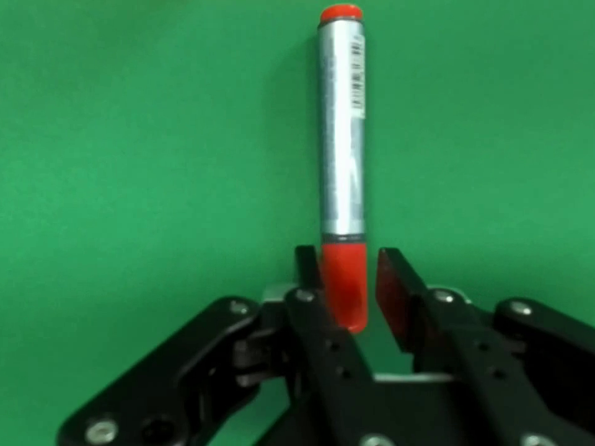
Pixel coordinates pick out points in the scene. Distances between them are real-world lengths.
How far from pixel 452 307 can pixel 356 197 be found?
0.215 ft

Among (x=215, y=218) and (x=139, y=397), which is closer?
(x=139, y=397)

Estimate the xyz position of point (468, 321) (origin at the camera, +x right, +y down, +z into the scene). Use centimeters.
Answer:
(4.2, 2.5, 11.6)

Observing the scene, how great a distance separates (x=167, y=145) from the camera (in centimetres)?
18.7

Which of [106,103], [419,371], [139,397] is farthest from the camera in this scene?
[106,103]

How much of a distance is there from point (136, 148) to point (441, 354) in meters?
0.141

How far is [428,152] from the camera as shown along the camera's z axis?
0.197m

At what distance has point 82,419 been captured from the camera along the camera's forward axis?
80 mm

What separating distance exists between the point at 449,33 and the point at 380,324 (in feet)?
0.414

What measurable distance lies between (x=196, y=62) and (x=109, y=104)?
0.040m

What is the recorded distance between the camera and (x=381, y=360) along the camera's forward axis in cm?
19.3

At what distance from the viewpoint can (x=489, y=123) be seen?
7.86 inches

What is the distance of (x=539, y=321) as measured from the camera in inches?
4.66

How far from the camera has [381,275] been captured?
0.168 metres

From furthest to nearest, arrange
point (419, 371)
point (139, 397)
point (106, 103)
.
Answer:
point (106, 103)
point (419, 371)
point (139, 397)

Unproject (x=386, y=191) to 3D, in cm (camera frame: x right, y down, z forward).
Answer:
(3.7, -1.3, 19.6)

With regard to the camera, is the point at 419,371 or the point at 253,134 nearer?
the point at 419,371

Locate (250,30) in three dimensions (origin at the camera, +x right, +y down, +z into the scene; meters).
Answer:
(-0.020, -0.080, 0.189)

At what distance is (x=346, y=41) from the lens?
0.573ft

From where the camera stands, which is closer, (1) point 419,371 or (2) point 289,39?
(1) point 419,371

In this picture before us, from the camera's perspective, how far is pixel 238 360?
0.383 feet

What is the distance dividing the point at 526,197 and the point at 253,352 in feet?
0.475

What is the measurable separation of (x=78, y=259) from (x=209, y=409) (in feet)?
0.366
